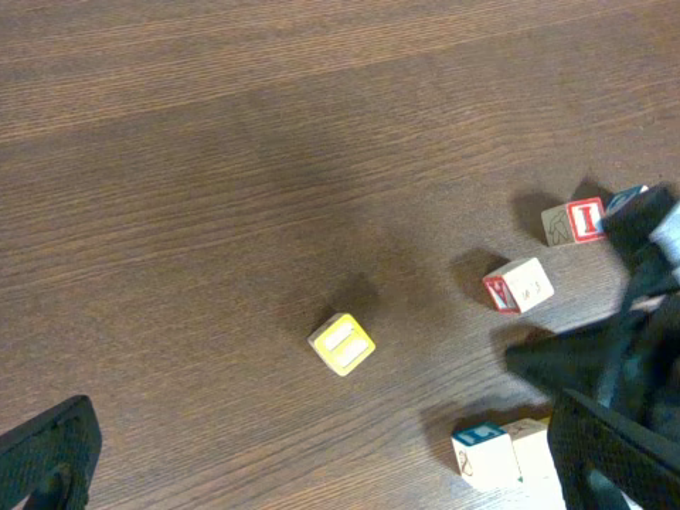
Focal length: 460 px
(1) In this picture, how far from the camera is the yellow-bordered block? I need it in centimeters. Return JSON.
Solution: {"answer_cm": 29.3}
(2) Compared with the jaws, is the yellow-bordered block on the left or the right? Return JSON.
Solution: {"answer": "right"}
